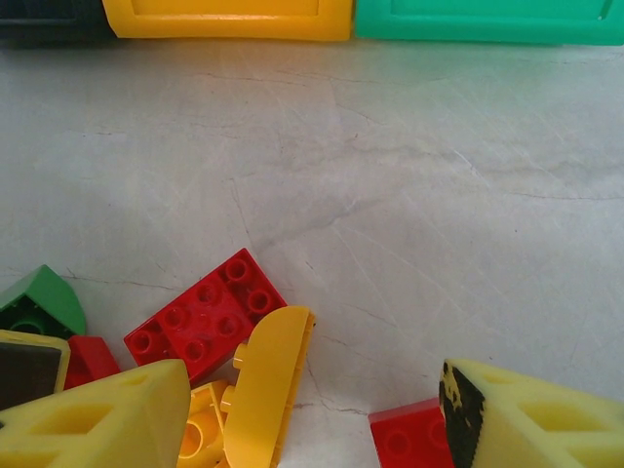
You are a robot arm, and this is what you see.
Would denying that the green lego at x=40, y=304 is to the left of the red lego at x=200, y=329 be a mistake?
Answer:
yes
Would turning the camera right swing it away from or toward the red lego at x=200, y=329?
Answer:
away from
Is the green lego at x=40, y=304 closest to the left or right edge of the photo?
Answer:
left
